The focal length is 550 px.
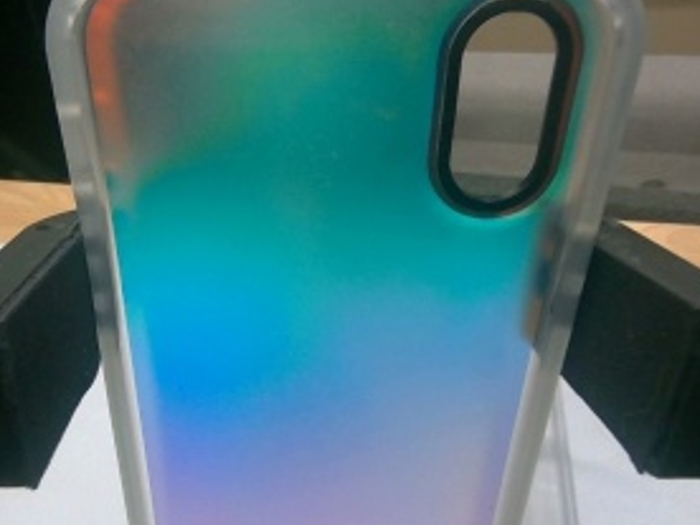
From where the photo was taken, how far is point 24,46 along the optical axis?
118.6cm

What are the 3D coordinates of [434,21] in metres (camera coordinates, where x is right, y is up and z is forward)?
(0.011, 0.032, 0.075)

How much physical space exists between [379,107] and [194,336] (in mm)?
48

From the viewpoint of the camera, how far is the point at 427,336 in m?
0.094

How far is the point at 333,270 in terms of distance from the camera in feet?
0.291

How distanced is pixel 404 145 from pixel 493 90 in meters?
2.044

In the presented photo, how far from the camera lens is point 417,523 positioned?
0.117 metres

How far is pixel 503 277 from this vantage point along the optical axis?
90 millimetres

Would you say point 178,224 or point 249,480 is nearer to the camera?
point 178,224

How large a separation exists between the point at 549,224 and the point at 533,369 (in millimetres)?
26

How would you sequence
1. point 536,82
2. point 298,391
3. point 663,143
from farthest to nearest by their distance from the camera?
point 536,82 > point 663,143 > point 298,391

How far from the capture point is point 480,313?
0.092 meters

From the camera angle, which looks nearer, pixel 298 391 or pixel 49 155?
pixel 298 391

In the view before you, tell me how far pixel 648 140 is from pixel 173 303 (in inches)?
74.88

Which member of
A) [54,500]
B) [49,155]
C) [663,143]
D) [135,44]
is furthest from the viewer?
[663,143]

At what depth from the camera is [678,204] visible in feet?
4.945

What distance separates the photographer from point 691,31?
1.272 metres

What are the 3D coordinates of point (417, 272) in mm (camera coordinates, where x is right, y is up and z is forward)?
(10, -2, 89)

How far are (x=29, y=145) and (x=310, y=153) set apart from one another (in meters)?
1.577

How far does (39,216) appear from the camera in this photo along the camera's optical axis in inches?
17.23

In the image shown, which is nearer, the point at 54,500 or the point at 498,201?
the point at 498,201

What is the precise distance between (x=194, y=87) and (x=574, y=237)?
0.061 m

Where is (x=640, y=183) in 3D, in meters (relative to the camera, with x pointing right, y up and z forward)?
(0.767, 0.211, 1.573)
